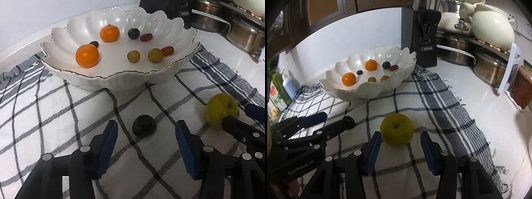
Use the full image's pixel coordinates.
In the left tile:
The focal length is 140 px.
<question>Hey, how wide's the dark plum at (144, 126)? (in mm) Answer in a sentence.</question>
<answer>The real width of the dark plum at (144, 126) is roughly 27 millimeters.</answer>
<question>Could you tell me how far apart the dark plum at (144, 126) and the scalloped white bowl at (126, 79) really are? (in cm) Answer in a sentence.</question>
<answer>The distance separating the dark plum at (144, 126) and the scalloped white bowl at (126, 79) is roughly 5.5 centimeters.</answer>
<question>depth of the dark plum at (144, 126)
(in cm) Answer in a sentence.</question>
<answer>Relative to the camera, the dark plum at (144, 126) sits at a depth of 14.8 centimeters.</answer>
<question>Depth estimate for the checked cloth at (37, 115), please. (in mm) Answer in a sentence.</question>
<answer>The camera is separated from the checked cloth at (37, 115) by 161 millimeters.</answer>
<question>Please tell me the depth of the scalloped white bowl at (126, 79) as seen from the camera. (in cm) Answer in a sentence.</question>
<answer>The z-distance from the camera to the scalloped white bowl at (126, 79) is 13.9 centimeters.</answer>
